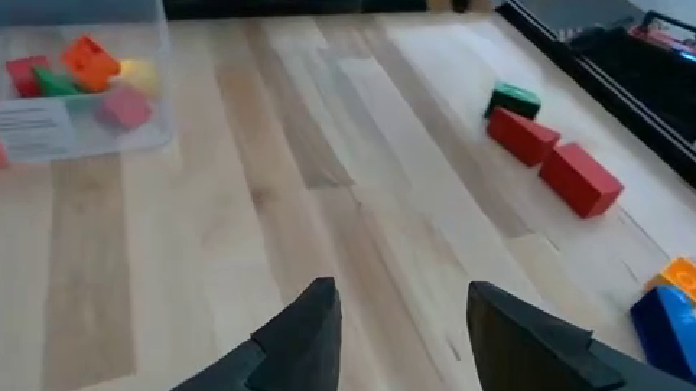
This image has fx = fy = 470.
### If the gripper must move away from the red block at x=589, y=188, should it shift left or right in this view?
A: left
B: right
A

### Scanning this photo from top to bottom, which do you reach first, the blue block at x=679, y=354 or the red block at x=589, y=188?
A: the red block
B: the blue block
A

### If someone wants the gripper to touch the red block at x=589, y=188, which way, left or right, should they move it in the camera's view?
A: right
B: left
A

